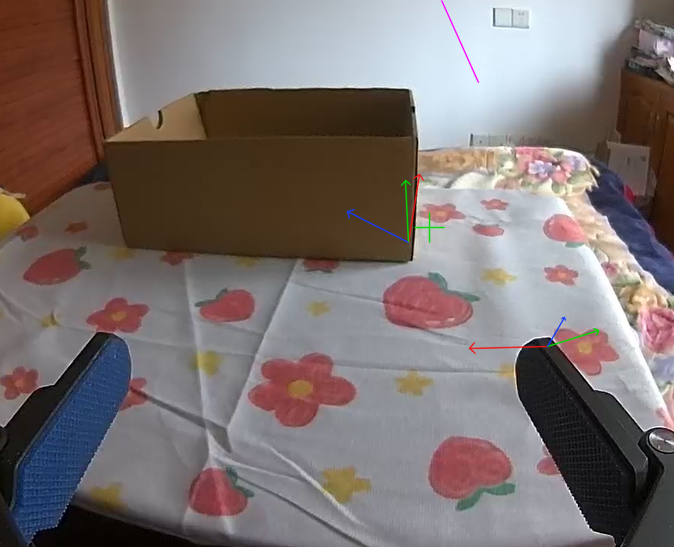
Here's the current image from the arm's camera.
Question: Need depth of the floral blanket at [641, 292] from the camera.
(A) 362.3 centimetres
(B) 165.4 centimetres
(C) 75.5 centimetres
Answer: (C)

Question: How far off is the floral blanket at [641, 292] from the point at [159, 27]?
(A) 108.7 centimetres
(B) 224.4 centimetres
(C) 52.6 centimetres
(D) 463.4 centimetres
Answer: (B)

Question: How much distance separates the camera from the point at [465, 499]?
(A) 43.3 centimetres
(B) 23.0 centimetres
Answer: (B)

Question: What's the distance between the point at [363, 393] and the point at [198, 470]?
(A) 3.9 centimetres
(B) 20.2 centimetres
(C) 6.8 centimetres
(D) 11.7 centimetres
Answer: (D)

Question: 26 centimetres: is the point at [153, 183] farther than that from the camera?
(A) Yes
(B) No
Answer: (A)

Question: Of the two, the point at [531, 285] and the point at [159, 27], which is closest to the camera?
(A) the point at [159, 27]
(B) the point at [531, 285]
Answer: (B)

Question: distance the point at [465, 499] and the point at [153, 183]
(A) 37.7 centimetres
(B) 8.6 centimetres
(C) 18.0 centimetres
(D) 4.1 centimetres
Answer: (A)

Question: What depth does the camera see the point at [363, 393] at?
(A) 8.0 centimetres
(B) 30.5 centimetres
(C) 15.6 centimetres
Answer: (B)

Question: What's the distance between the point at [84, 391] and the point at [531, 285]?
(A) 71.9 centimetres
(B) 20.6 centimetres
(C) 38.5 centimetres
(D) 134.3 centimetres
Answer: (C)

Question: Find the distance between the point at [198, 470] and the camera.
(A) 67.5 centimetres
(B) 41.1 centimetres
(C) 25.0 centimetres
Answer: (C)

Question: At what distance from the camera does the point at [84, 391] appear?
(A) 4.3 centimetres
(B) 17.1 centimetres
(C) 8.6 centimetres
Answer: (C)

